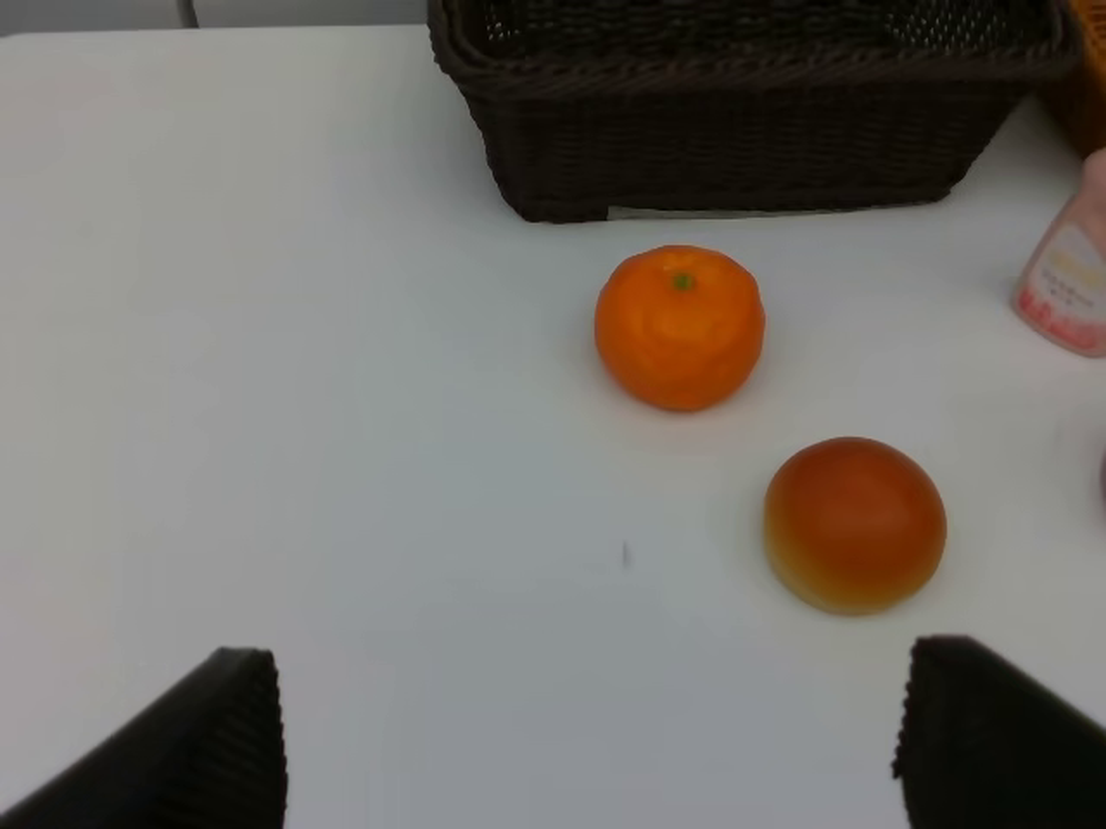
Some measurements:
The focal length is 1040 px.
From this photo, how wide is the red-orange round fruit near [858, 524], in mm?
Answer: roughly 61 millimeters
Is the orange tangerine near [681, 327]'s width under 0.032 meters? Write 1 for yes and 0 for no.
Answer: 0
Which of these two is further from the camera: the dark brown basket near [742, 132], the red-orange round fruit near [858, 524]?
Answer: It would be the dark brown basket.
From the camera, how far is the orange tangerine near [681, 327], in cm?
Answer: Roughly 41.1 centimeters from the viewpoint.
